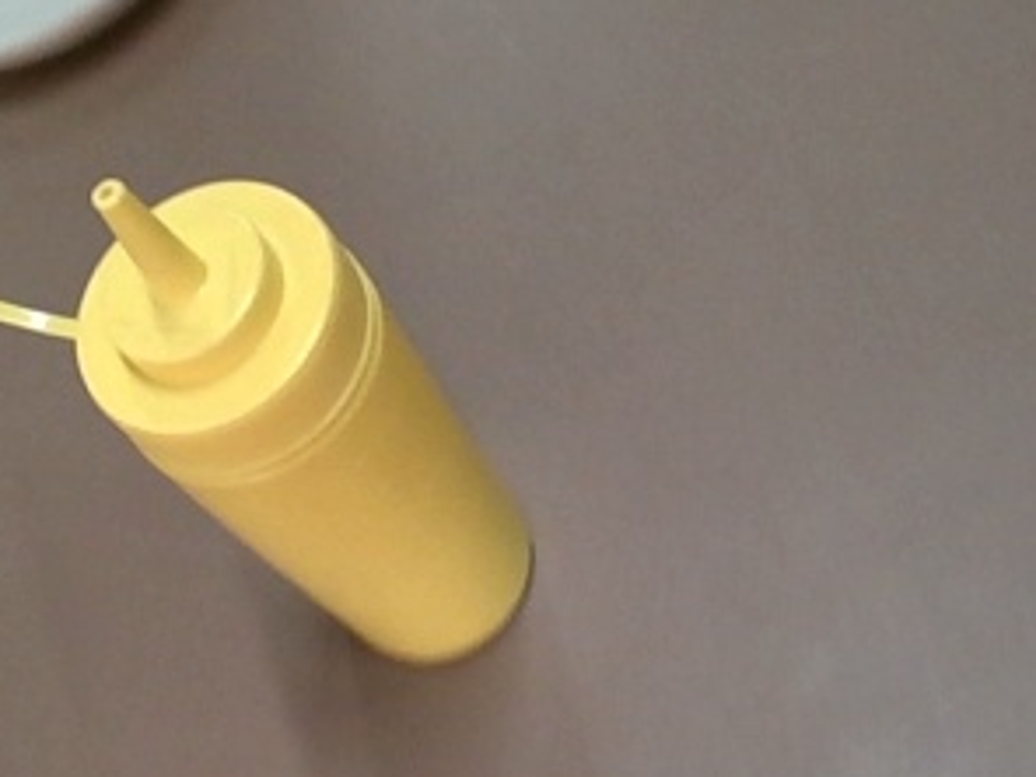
gripper opening for the yellow bottle at (246, 355) (inches)	2
distance camera to the yellow bottle at (246, 355) (inches)	11
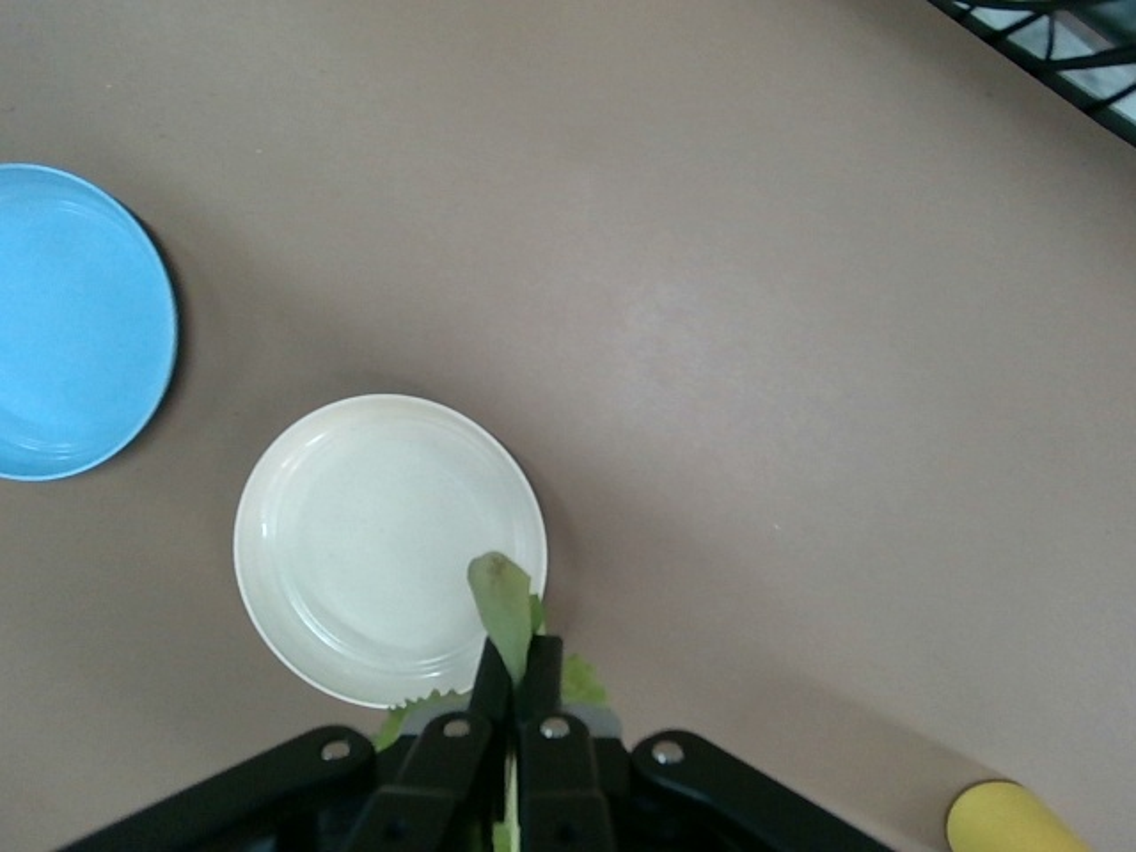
distance camera to the leaf at (499, 581) (inches)	7
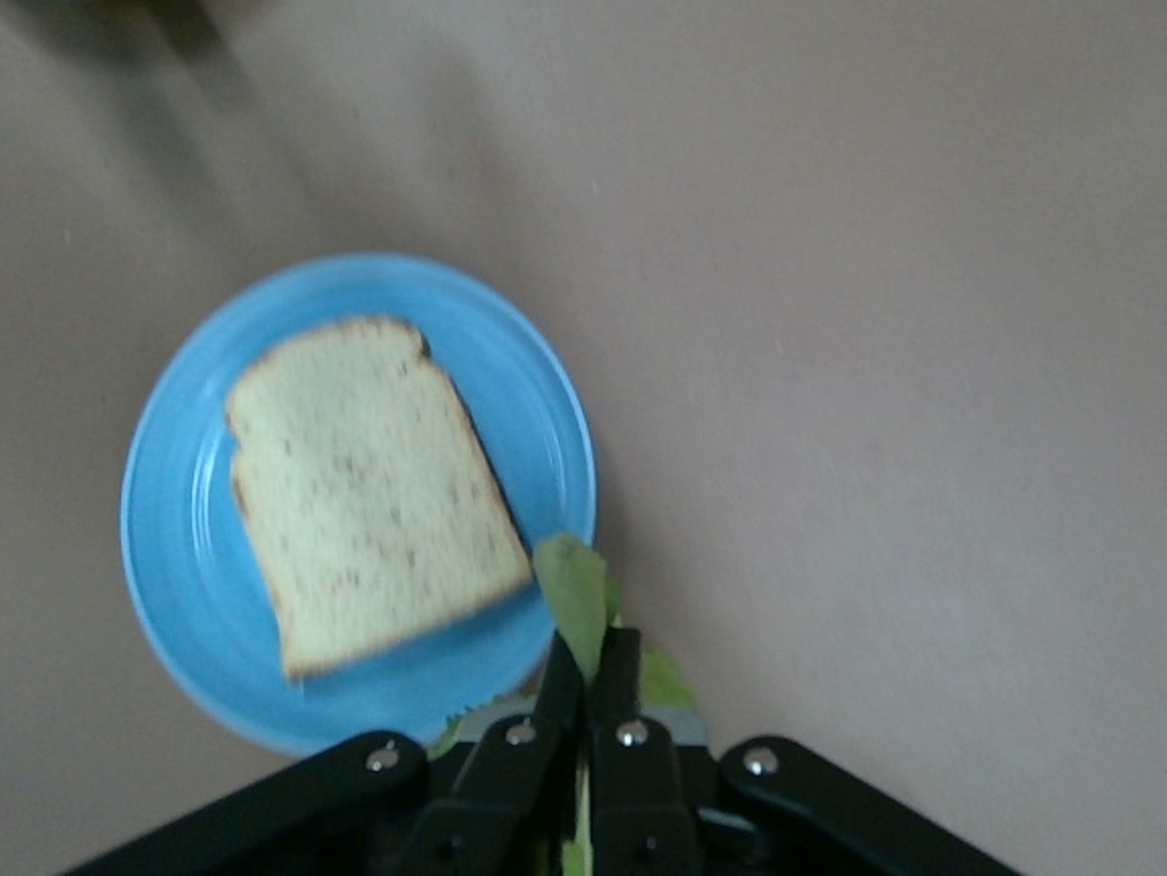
distance camera to the bread at (367, 490) (inches)	12
